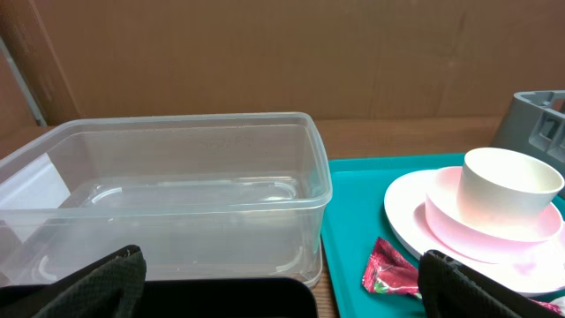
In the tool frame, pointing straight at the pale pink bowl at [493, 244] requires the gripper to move down.
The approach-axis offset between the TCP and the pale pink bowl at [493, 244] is 5.0 inches.
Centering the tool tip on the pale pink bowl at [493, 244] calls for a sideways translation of 7.5 inches to the right.
